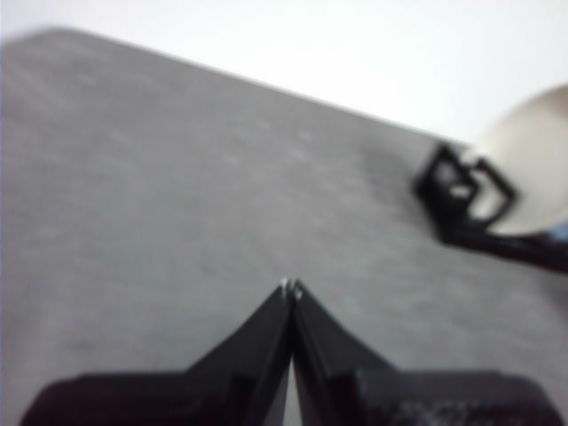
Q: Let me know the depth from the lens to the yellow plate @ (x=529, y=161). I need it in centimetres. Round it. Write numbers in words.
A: fifty-one centimetres
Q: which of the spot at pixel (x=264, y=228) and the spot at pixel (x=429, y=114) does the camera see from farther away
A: the spot at pixel (x=429, y=114)
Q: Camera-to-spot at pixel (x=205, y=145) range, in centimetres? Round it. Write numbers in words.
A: forty-seven centimetres
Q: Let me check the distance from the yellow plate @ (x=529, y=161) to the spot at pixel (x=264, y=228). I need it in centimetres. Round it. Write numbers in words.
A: thirty-six centimetres
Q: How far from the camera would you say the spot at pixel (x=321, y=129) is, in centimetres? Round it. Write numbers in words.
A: sixty-four centimetres
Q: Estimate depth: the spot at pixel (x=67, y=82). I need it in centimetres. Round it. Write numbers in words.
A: fifty centimetres
